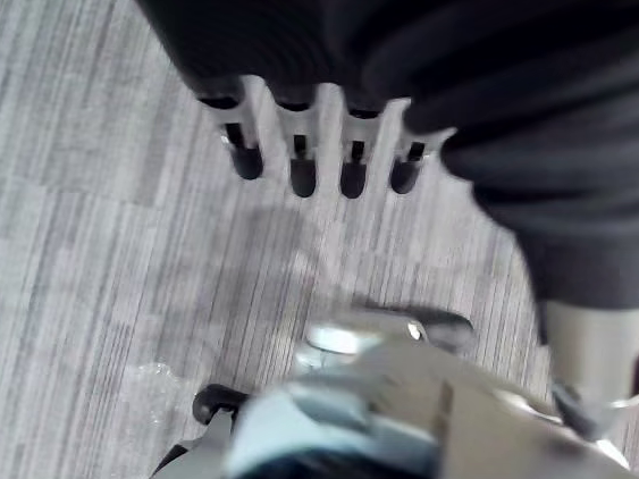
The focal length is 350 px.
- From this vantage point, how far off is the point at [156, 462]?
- 55.4 centimetres
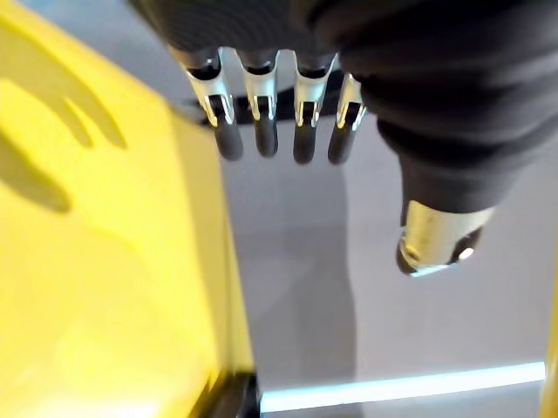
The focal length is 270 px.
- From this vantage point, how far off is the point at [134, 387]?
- 18.7 centimetres
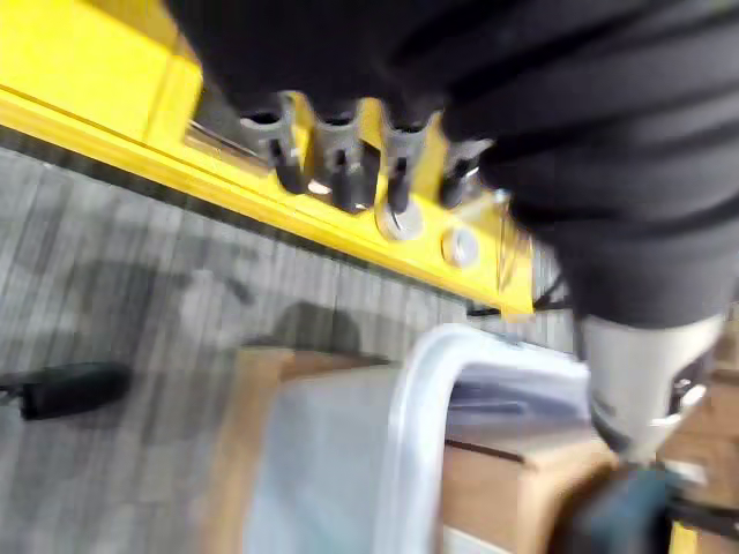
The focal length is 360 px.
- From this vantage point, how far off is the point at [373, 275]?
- 82.2 centimetres
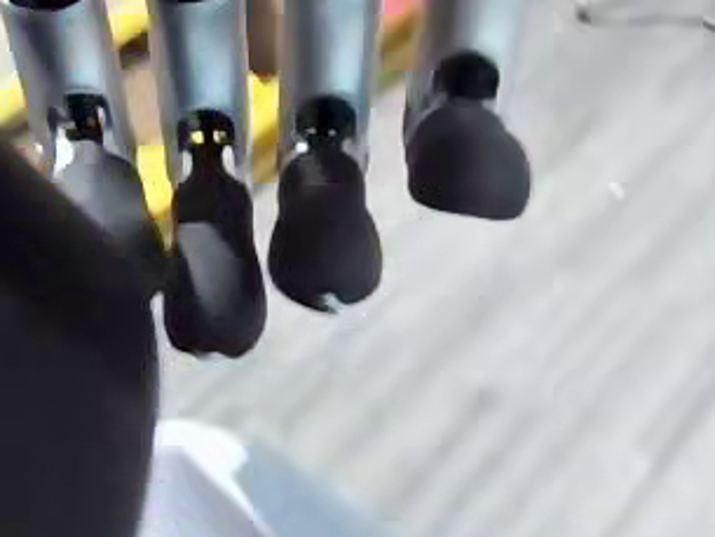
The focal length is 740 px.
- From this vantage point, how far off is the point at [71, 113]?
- 12.3 centimetres
